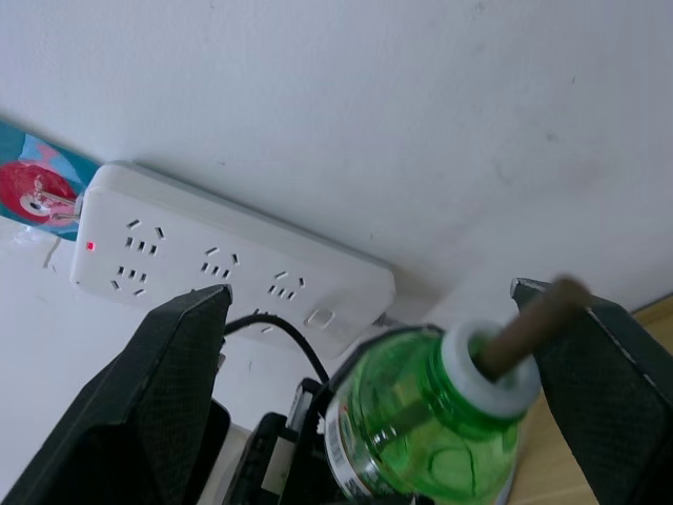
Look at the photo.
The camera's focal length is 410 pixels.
[INFO] deeper of the point at 358,327 and the point at 240,250: the point at 358,327
[INFO] distant one of the point at 442,77, the point at 317,318: the point at 317,318
[INFO] the point at 97,279 depth value: 269 millimeters
